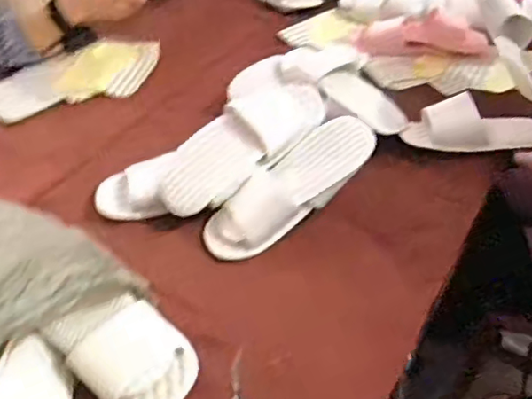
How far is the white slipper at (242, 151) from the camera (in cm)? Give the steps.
Edge pixels: (164, 205), (311, 86)
Physical span across the view ~ 26.6 cm
Apparent span = sqrt((311 - 164)**2 + (205 - 86)**2) = 189 px
Focal length ~ 560 px
Distance from the camera = focal length * physical span / apparent span = 560 * 26.6 / 189 = 78.8 cm
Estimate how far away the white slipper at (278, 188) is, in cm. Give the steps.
Edge pixels: (208, 253), (369, 127)
Physical span across the view ~ 27.5 cm
Apparent span = sqrt((369 - 208)**2 + (253 - 127)**2) = 204 px
Distance from the camera = focal length * physical span / apparent span = 560 * 27.5 / 204 = 75.5 cm
